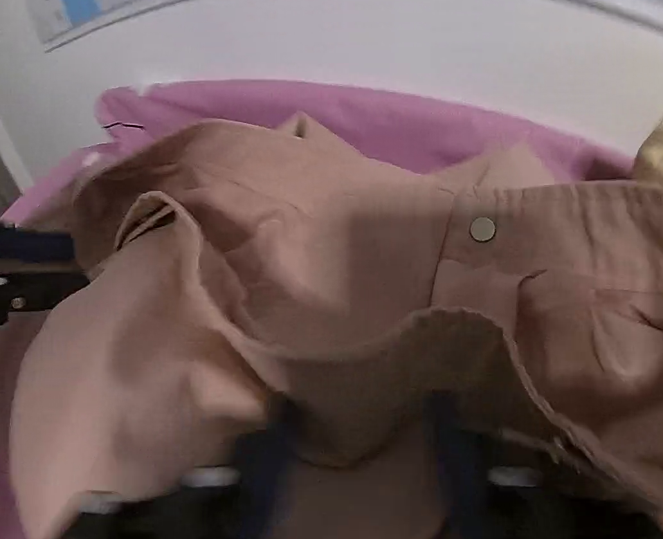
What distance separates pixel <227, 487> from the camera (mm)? around 70mm
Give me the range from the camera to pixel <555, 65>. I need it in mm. around 190mm
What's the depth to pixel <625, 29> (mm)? around 154mm
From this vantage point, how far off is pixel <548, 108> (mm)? around 211mm
